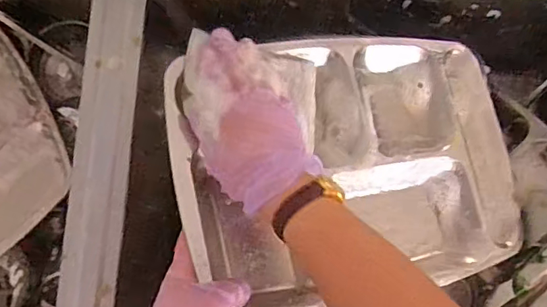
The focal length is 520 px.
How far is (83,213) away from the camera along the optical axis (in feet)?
1.671

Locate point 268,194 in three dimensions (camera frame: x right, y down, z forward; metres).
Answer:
(-0.003, 0.030, 0.389)

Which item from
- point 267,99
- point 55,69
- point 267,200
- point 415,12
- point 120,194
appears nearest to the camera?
point 267,200

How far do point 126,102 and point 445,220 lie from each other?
336 millimetres

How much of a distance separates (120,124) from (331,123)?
0.202 metres

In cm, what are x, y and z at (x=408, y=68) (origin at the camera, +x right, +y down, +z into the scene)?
(14.2, -8.9, 54.4)

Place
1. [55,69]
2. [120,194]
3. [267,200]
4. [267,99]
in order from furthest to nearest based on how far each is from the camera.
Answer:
1. [55,69]
2. [120,194]
3. [267,99]
4. [267,200]

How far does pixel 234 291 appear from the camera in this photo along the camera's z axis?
1.328ft

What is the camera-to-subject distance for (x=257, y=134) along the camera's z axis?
409 millimetres

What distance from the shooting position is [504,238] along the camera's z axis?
50.9cm

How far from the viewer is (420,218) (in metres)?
0.515

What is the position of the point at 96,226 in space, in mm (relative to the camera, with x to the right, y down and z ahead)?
(-166, 69, 506)

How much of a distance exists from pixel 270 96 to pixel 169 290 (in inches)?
6.88

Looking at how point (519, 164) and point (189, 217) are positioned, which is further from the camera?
point (519, 164)

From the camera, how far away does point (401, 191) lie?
0.514 meters

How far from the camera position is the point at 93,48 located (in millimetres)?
534

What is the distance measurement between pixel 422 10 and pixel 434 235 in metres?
0.249

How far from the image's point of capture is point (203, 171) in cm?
45.0

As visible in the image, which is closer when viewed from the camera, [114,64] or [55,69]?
[114,64]

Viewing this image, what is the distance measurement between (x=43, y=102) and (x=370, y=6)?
39.8cm

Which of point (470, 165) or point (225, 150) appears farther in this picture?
point (470, 165)

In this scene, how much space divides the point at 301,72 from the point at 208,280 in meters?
0.206

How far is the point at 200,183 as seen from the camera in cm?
44.8
